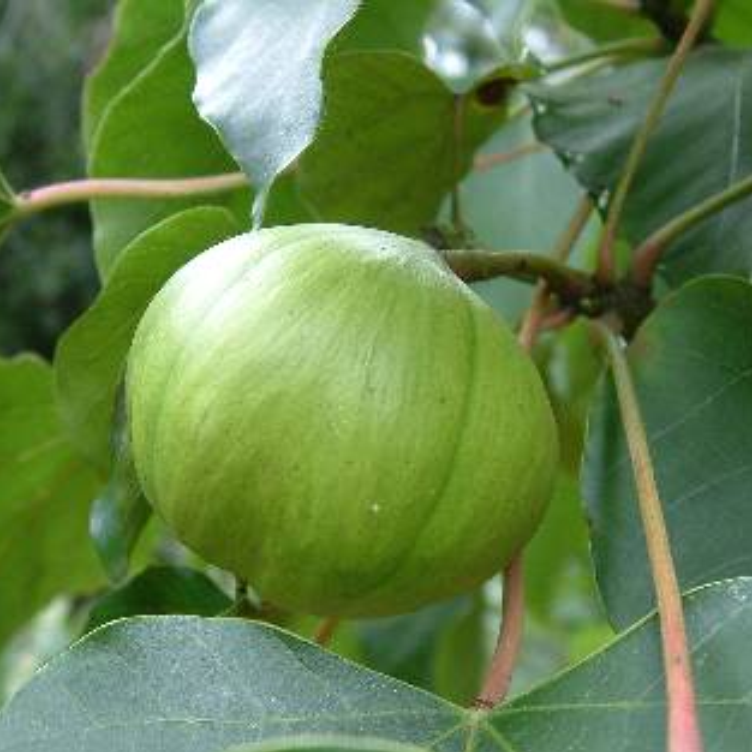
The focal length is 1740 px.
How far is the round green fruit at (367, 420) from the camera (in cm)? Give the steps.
Opposite edges: (126, 420), (556, 420)
Actual size ≈ 4.8 cm
Apparent size = 556 − 126 = 430 px
Distance = focal length × actual size ÷ apparent size = 1740 × 4.8 ÷ 430 = 19.4 cm
